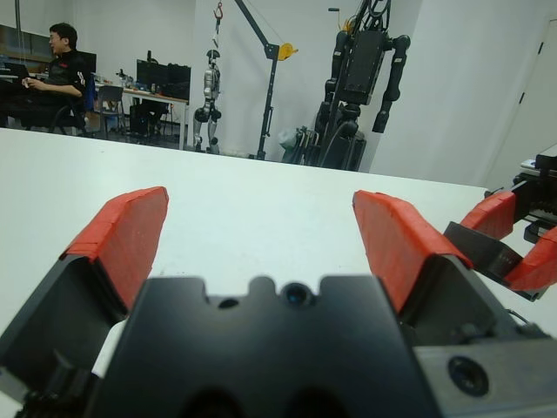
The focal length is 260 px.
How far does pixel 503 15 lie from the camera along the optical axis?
79.32 inches

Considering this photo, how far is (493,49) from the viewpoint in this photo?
210.7 cm

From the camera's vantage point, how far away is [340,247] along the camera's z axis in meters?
0.307

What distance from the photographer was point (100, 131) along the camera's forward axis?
2.838 m

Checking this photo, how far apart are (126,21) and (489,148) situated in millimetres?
4128

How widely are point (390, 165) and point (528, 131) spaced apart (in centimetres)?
107.8

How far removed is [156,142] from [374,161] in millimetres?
2562

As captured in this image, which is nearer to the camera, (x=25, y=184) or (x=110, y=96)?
(x=25, y=184)

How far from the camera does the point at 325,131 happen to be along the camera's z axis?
209.5 centimetres

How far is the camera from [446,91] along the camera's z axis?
224.9 centimetres

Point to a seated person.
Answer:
(57,65)

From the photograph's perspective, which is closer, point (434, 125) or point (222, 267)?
point (222, 267)

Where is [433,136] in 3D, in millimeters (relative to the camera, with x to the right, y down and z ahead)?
(1562, -765, 2385)

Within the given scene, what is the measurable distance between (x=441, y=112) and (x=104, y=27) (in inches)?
150.48

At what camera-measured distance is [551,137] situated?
190.3 cm

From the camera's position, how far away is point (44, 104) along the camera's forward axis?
2129mm

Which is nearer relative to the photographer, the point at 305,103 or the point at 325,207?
the point at 325,207

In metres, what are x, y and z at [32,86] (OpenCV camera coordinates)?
(-1.792, -1.038, 1.989)
